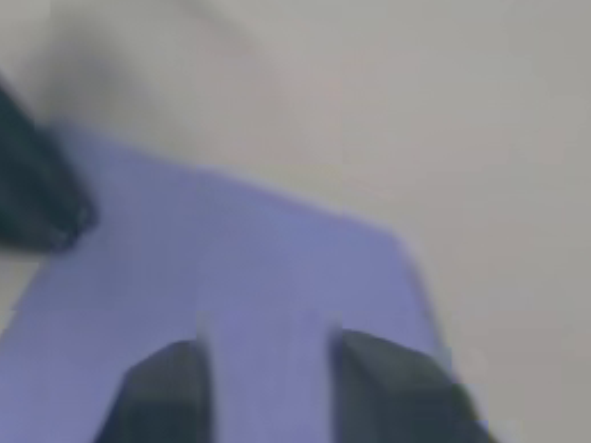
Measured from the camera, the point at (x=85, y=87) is 8.4 inches away.
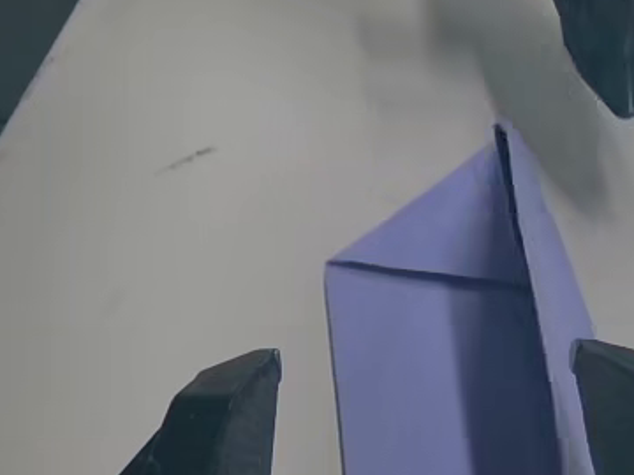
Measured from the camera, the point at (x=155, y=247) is 5.8 inches away.
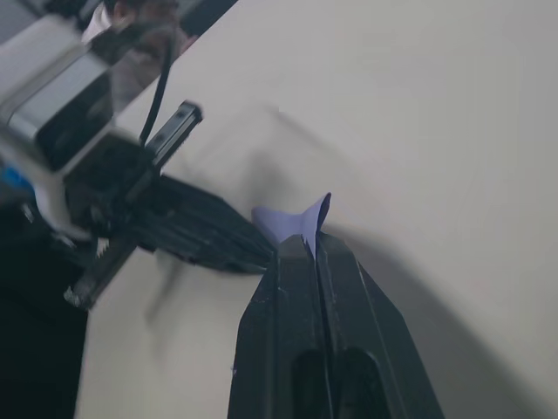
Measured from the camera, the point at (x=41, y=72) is 4.4 inches away.
